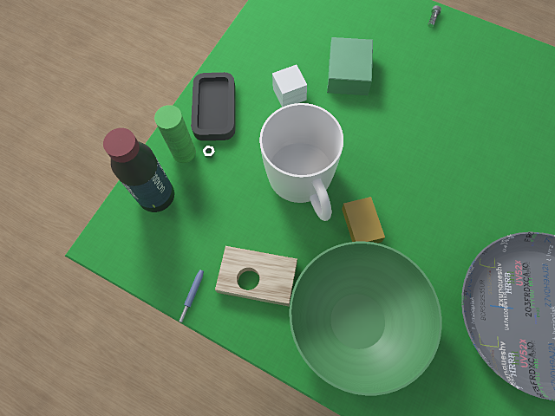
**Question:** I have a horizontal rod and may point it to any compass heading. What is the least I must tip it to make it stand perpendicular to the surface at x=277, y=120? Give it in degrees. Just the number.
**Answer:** 2

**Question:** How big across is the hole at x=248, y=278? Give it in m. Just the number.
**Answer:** 0.025

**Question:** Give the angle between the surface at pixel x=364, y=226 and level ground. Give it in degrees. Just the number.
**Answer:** 0

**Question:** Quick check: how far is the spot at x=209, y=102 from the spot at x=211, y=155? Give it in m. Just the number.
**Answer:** 0.075

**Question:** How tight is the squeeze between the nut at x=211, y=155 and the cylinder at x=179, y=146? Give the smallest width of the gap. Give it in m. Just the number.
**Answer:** 0.010

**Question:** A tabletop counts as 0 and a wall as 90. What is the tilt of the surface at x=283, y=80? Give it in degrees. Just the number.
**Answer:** 0

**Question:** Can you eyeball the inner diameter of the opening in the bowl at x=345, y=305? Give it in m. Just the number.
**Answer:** 0.141

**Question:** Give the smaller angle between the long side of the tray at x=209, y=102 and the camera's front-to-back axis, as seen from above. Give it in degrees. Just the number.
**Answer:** 2

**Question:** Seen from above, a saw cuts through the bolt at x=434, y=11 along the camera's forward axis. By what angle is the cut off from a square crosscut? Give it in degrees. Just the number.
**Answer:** 67

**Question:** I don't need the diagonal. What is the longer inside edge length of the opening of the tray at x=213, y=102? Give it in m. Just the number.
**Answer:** 0.075

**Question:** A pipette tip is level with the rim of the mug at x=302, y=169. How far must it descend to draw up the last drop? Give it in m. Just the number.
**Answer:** 0.076

